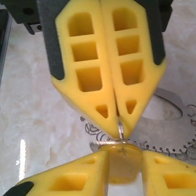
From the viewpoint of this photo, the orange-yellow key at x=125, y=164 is 0.10 metres away.
